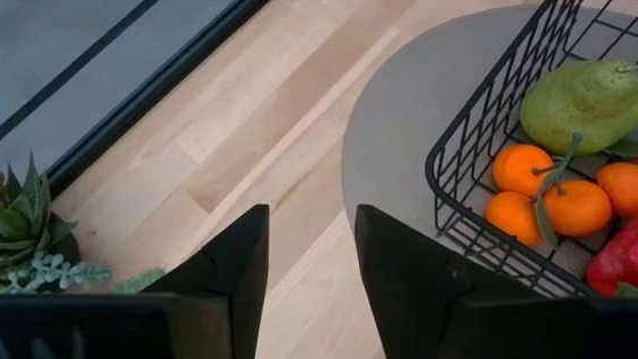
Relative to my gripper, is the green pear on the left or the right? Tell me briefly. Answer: Right, I think.
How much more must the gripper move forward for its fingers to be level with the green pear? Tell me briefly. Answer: 6.8 inches ahead.
